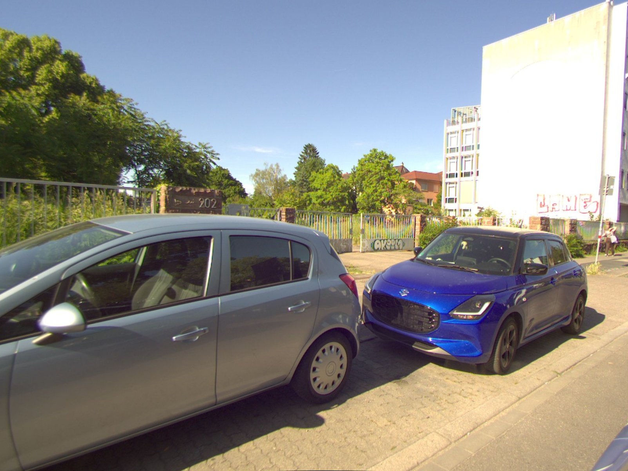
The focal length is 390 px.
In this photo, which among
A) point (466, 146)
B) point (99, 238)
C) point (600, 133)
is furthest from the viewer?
point (466, 146)

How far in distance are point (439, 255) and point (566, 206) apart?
40.3 meters

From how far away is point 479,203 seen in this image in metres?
47.3

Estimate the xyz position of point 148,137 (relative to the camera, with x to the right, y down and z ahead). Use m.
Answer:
(-6.44, -3.68, 15.38)

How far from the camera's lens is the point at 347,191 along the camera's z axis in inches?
2934

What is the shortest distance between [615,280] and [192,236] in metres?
12.8

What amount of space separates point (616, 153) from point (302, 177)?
5174 cm

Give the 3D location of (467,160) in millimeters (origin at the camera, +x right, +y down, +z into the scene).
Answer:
(22195, -10384, 55391)

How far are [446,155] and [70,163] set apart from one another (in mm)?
51019

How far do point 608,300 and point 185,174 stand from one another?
13520 millimetres

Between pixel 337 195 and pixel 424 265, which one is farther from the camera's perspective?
pixel 337 195

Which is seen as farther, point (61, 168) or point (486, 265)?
point (61, 168)

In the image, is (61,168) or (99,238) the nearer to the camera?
(99,238)

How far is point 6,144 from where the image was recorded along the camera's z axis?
16557 mm

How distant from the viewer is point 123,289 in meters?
3.56

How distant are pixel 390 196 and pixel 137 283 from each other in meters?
66.0

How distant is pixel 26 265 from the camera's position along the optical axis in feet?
7.22

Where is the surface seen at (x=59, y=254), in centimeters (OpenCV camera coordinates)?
(-145, 10, 228)

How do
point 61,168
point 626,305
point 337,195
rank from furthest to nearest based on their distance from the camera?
point 337,195 > point 61,168 > point 626,305

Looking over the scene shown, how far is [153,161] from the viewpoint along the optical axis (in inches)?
560

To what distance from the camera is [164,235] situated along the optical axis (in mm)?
2469

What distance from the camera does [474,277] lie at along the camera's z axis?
4192 millimetres

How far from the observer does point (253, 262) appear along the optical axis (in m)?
2.92
